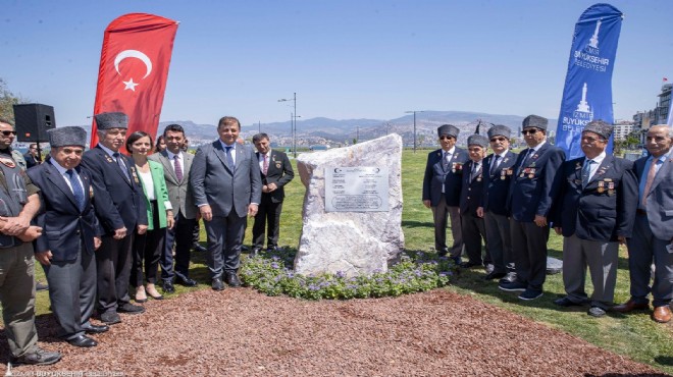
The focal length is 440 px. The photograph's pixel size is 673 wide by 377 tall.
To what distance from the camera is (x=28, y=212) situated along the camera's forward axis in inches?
145

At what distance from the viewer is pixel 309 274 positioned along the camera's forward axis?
6.13 metres

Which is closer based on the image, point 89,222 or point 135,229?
point 89,222

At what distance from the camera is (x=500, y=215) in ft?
20.5

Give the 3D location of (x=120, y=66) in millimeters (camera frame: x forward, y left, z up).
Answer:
(6137, 2996, 1693)

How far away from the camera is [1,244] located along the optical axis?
11.3ft

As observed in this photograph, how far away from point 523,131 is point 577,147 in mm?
1741

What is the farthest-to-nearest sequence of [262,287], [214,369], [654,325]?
[262,287] → [654,325] → [214,369]

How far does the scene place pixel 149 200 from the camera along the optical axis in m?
5.47

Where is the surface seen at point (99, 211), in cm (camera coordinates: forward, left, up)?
(455, 244, -24)

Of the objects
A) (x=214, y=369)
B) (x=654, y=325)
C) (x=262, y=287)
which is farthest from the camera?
(x=262, y=287)

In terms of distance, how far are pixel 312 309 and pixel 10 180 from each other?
324 centimetres

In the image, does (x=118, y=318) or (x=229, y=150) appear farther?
(x=229, y=150)

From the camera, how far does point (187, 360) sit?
3.88m

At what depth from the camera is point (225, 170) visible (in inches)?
235

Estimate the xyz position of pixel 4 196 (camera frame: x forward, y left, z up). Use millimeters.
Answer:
(3520, 2644, -61)

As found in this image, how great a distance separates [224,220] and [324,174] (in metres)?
1.52

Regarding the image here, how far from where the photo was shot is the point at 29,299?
373 cm

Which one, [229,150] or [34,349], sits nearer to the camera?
[34,349]

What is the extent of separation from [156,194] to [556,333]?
4832 mm

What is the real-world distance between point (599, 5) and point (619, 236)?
3.77m

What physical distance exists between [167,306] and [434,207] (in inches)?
174

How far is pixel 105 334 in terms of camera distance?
4.48m
